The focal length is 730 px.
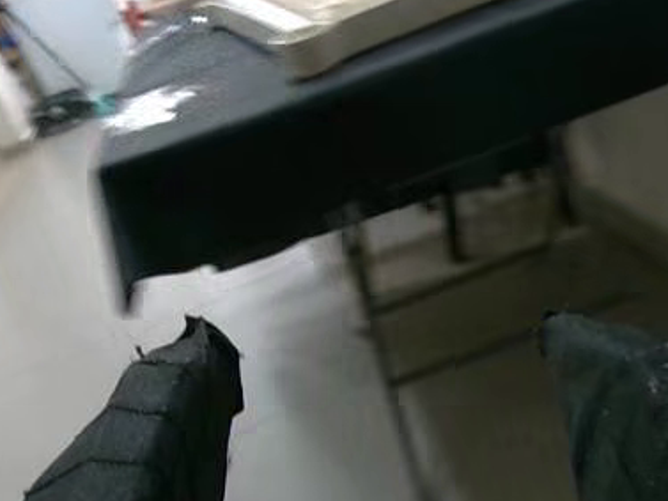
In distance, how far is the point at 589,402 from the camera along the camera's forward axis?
89 millimetres

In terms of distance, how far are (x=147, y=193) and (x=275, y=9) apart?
33.2 cm

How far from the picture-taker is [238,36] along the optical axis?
96.5 cm

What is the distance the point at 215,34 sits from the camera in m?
1.032

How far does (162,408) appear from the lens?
0.080m

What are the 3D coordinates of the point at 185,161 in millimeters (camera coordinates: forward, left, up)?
(617, 126, 74)

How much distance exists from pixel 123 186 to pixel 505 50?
1.140ft

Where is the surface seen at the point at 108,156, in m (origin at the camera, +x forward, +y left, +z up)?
(0.639, 0.197, 0.082)

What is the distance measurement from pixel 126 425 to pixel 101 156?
0.608m

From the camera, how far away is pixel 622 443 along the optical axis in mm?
80

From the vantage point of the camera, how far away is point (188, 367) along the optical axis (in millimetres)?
90

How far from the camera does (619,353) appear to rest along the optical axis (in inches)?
3.36

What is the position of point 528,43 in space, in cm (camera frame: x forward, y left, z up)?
(62.9, -16.9, 18.0)

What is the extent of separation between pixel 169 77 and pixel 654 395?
860 millimetres

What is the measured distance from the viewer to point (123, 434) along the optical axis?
0.245 ft

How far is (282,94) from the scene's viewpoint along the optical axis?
656 millimetres
